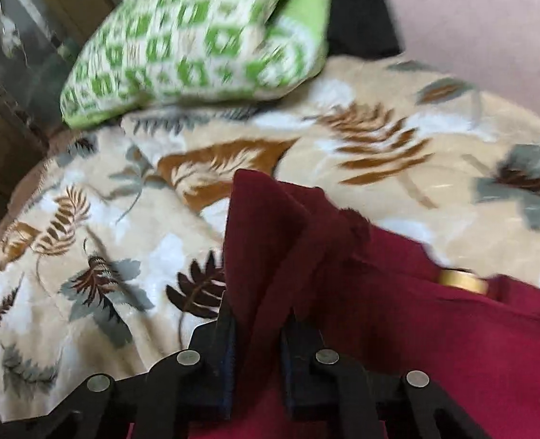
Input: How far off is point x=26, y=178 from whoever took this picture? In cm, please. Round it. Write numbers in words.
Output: forty-eight centimetres
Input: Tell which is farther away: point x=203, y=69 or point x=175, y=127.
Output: point x=175, y=127
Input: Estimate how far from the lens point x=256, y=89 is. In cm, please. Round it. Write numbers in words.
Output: twenty-nine centimetres
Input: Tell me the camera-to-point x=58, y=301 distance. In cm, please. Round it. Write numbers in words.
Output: twenty-eight centimetres
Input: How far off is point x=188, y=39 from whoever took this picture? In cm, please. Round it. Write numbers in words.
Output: twenty-eight centimetres
